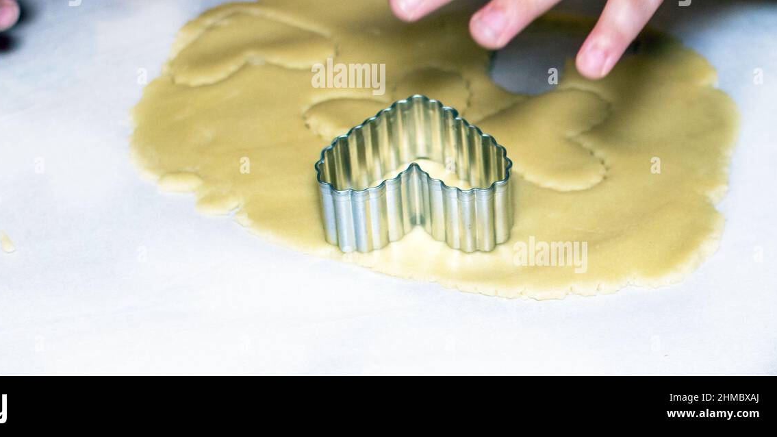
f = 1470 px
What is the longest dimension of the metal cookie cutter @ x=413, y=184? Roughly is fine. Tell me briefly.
around 54mm

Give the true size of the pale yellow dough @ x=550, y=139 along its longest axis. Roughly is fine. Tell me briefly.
Roughly 178mm.

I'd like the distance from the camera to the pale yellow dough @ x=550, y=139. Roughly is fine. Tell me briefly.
437mm, roughly.

